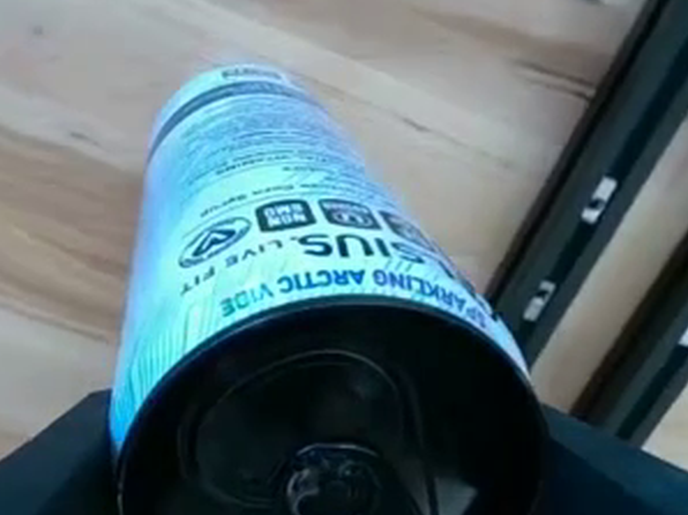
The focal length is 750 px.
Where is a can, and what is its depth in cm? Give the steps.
Position in the image: (328, 428)
Endpoints: (123, 333), (534, 396)
Size in the image = √((534 - 123)² + (396 - 333)²) = 416 px
Real size ≈ 5.3 cm
Depth = focal length × real size / size in the image = 750 × 5.3 / 416 = 9.6 cm
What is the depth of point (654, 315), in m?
0.261
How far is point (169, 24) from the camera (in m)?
0.227
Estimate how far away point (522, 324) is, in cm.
25.5
